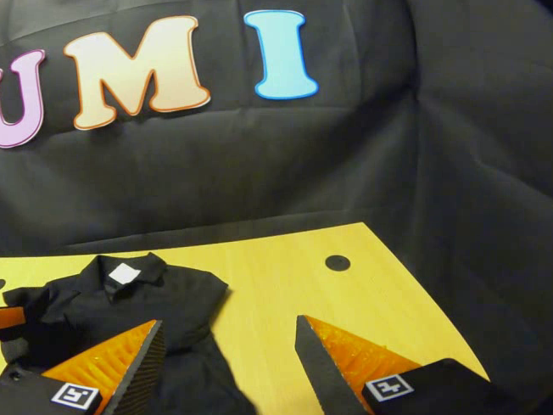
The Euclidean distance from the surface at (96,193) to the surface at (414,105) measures 95 cm.
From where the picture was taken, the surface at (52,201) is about 59 cm away.
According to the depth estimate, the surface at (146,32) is 49 cm from the camera.
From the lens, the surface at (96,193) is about 62 cm away.
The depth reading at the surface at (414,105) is 73 cm.
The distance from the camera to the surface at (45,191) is 57 cm.
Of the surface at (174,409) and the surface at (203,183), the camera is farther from the surface at (203,183).
